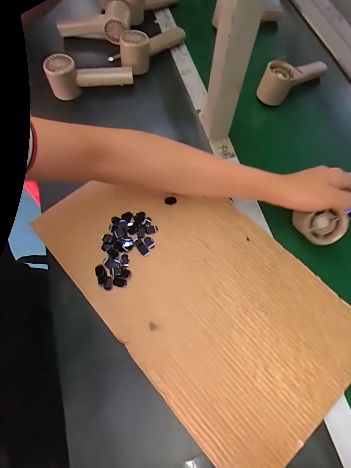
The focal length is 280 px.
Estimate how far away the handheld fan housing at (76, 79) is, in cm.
55.9
